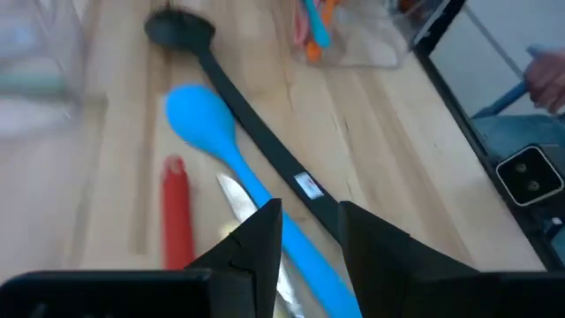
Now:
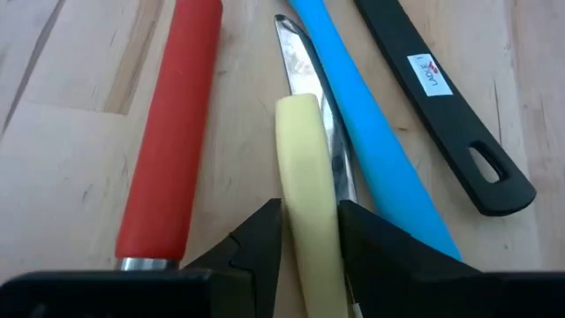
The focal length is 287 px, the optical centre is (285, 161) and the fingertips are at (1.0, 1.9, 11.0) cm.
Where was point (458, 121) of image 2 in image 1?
[329, 209]
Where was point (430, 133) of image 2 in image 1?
[318, 220]
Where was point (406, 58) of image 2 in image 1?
[293, 178]
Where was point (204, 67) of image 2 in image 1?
[184, 216]
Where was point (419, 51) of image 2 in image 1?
[300, 172]
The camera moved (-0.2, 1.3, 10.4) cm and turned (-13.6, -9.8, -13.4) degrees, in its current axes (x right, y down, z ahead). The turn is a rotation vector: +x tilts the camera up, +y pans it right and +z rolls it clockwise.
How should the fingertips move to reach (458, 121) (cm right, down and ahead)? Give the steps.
In image 1: (329, 209)
Lens distortion: small
With the camera's turn undone = (329, 209) rotated by (13.6, 9.8, 13.4) degrees = (375, 156)
Disparity in x = 375 - 458 = -83 px
Pixels from centre = 375 - 285 = 90 px
Depth = (focal length · move right - pixels from centre · move ahead) / disparity = (287 · (-0.2) - 90 · 10.4) / (-83) = (-57.4 - 936) / (-83) = -993.4 / (-83) = 12.0 cm
Right of the camera = (x - centre x) · depth / focal length = (458 - 285) · 12.0 / 287 = 7.2 cm
Down from the camera = (y - centre y) · depth / focal length = (121 - 161) · 12.0 / 287 = -1.7 cm
Offset = (right, down, depth) - fingertips = (7.2, -1.7, 12.0) - (1.0, 1.9, 11.0) = (6.2, -3.6, 1.0) cm
If I closed now, would that point be between the fingertips? no
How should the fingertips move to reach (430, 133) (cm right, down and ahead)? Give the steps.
In image 1: (318, 220)
Lens distortion: small
With the camera's turn undone = (318, 220) rotated by (13.6, 9.8, 13.4) degrees = (361, 164)
Disparity in x = 361 - 430 = -69 px
Pixels from centre = 361 - 285 = 76 px
Depth = (focal length · move right - pixels from centre · move ahead) / disparity = (287 · (-0.2) - 76 · 10.4) / (-69) = (-57.4 - 790.4) / (-69) = -847.8 / (-69) = 12.3 cm
Right of the camera = (x - centre x) · depth / focal length = (430 - 285) · 12.3 / 287 = 6.2 cm
Down from the camera = (y - centre y) · depth / focal length = (133 - 161) · 12.3 / 287 = -1.2 cm
Offset = (right, down, depth) - fingertips = (6.2, -1.2, 12.3) - (1.0, 1.9, 11.0) = (5.2, -3.1, 1.3) cm
If I closed now, would that point be between the fingertips? no
